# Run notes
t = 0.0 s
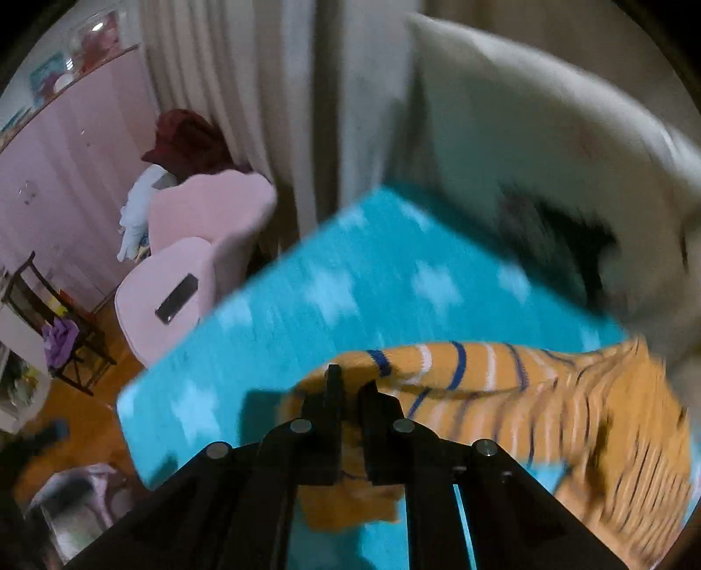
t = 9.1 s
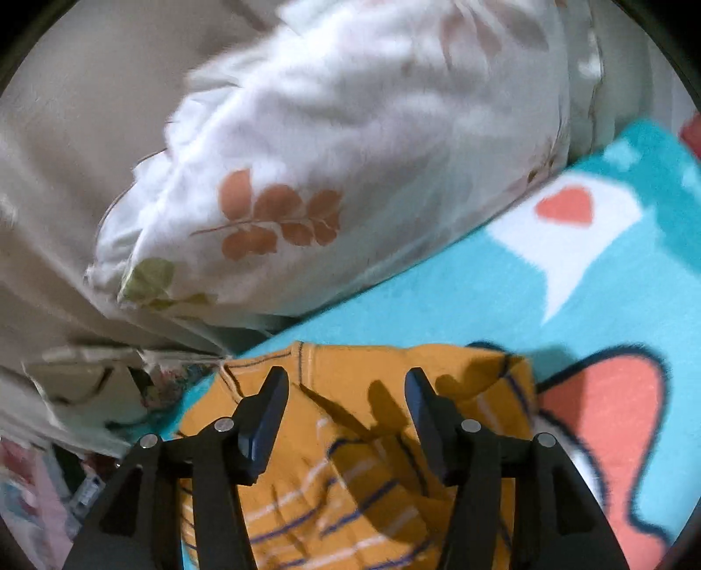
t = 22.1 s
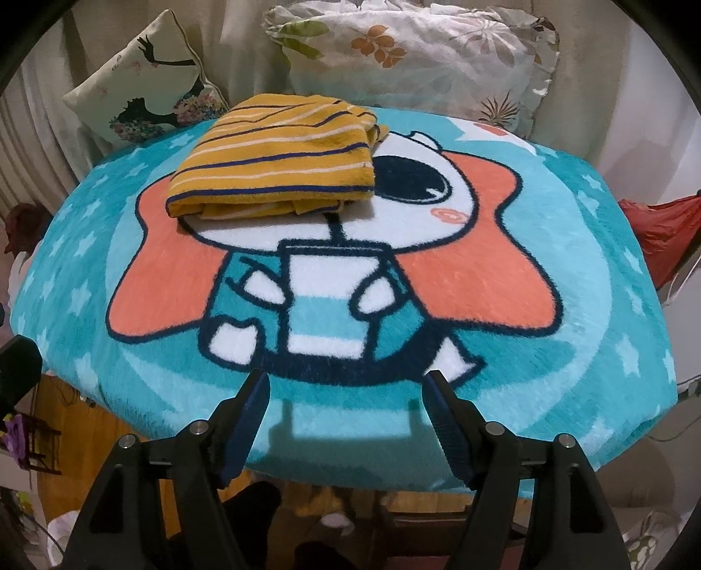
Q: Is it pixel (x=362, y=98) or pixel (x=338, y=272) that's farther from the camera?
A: pixel (x=362, y=98)
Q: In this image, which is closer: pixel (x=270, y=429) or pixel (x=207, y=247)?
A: pixel (x=270, y=429)
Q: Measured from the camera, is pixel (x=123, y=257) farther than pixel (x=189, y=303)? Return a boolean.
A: True
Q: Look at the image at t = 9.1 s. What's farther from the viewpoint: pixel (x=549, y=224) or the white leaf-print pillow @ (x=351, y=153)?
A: pixel (x=549, y=224)
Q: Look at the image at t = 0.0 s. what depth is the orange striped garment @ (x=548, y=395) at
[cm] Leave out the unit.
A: 18
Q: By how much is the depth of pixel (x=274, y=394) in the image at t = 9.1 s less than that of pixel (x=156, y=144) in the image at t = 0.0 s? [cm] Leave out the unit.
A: 57
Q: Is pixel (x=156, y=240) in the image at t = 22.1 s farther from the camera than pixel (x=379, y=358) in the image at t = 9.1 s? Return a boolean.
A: True
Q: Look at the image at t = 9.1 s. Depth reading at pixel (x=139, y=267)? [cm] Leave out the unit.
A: 17
